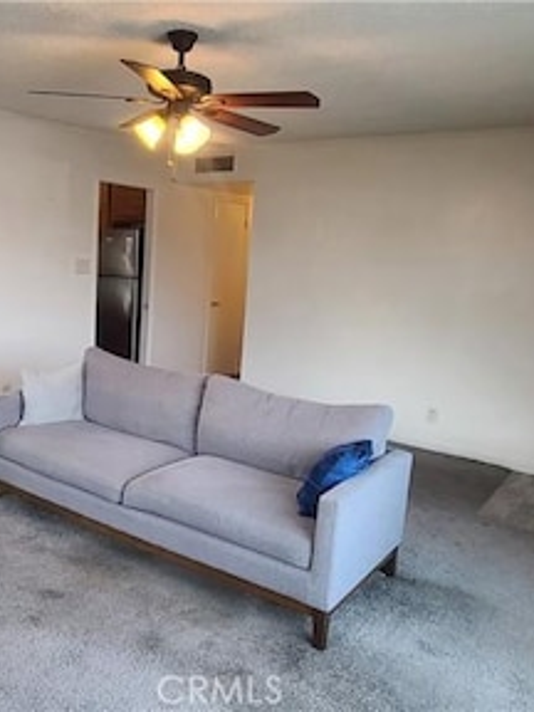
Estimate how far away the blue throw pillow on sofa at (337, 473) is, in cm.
256.8
